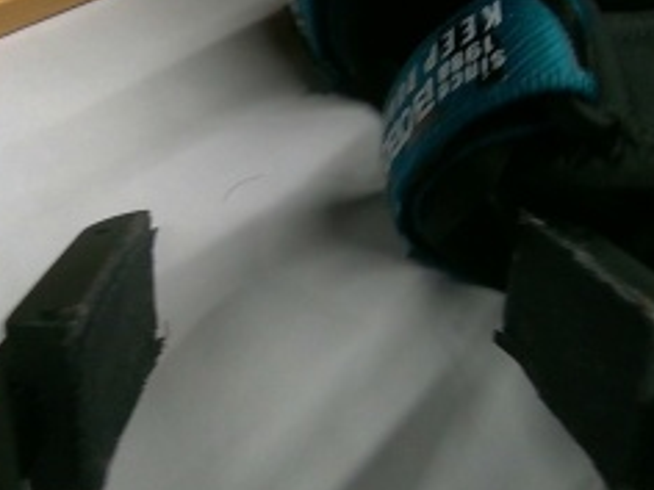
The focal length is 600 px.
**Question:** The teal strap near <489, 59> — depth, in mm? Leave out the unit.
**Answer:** 90

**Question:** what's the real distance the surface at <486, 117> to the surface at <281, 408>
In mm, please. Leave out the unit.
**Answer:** 64

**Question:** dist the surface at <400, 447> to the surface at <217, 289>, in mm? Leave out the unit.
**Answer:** 47

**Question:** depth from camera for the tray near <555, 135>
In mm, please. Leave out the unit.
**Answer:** not visible

